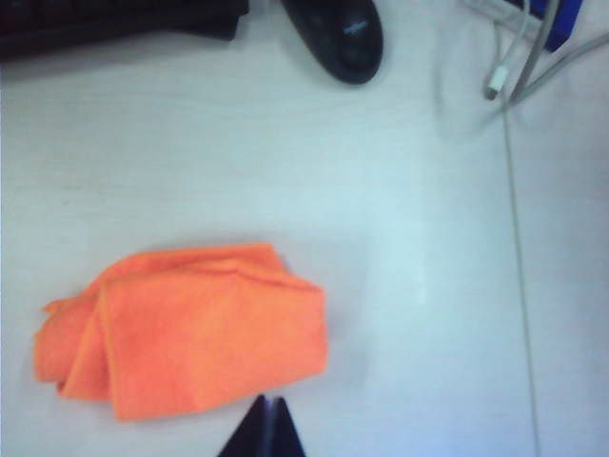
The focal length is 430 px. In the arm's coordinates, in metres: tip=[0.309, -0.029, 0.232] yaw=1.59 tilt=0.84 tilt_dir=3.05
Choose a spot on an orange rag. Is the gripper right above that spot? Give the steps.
Orange rag: at (183, 330)
Where the gripper would land: (256, 384)
Gap right in the image ≈ -0.044 m
Gap up in the image ≈ 0.028 m
Image right, in the arm's axes = (cos(yaw), sin(yaw)) = (cos(1.59), sin(1.59)) = (-0.019, 1.000)
Image up, in the arm's axes = (-sin(yaw), cos(yaw)) = (-1.000, -0.019)
Move = gap right × image right + gap up × image up = -0.044 × (-0.019, 1.000) + 0.028 × (-1.000, -0.019) = (-0.027, -0.045) m
Target = tip + move = (0.309, -0.029) + (-0.027, -0.045) = (0.282, -0.074) m
Length of the move = √((-0.027)² + (-0.045)²) = 0.052 m
Lined up (within 0.02 m)? 0.052 ≥ 0.02, so no
